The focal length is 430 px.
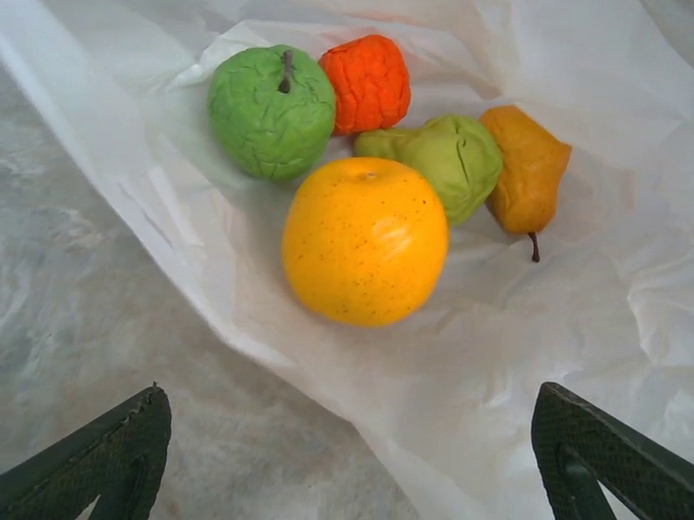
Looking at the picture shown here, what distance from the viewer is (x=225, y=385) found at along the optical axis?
0.193 metres

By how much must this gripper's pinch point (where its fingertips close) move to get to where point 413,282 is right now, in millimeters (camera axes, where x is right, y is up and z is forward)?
(27, 25, 80)

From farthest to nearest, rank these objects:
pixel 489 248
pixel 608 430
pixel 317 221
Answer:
pixel 489 248 > pixel 317 221 > pixel 608 430

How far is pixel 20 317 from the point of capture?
18.1 centimetres

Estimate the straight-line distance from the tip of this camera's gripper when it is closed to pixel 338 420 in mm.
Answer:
113

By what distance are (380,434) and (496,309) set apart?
109mm

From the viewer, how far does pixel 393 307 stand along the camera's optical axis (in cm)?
17.8

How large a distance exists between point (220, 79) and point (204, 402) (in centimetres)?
15.5

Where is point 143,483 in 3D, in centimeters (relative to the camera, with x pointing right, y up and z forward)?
(-4.0, -4.4, 8.4)

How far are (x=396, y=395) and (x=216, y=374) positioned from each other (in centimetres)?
8.9

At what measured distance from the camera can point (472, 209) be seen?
23.1 cm

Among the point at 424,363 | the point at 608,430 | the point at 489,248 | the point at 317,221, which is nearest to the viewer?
the point at 608,430

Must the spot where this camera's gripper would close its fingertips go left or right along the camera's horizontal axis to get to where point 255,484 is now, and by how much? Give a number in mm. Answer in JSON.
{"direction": "left", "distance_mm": 39}

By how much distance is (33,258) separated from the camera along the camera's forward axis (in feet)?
0.638

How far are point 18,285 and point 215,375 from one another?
9.6cm

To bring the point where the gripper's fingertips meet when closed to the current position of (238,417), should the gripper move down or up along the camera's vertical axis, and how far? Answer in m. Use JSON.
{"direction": "down", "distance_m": 0.036}

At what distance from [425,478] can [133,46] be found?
31.2 cm

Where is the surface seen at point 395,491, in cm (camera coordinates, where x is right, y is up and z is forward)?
(2.3, -10.5, 19.3)

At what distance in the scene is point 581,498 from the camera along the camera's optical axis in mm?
79

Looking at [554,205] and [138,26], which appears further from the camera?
[138,26]

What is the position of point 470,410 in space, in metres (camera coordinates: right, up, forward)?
(0.066, -0.078, 0.224)

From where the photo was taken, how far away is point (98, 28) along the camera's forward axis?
275 mm

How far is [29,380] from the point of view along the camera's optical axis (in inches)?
6.75

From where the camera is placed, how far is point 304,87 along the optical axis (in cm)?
21.5

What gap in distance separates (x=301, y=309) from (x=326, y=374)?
36 millimetres

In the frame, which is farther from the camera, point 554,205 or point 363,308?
point 554,205

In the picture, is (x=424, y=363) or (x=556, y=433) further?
(x=424, y=363)
